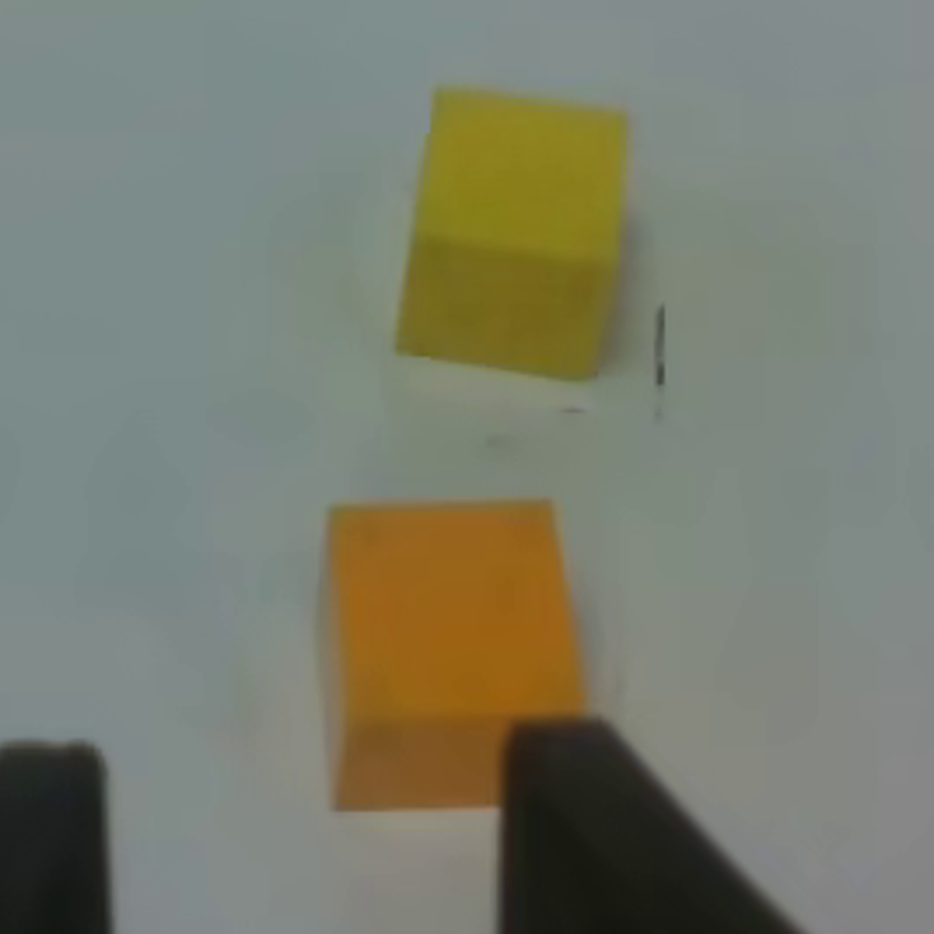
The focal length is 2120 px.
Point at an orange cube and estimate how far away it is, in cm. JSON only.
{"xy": [456, 645], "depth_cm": 36.0}
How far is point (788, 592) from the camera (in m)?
0.411
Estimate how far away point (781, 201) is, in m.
0.474
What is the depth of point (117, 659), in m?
0.397
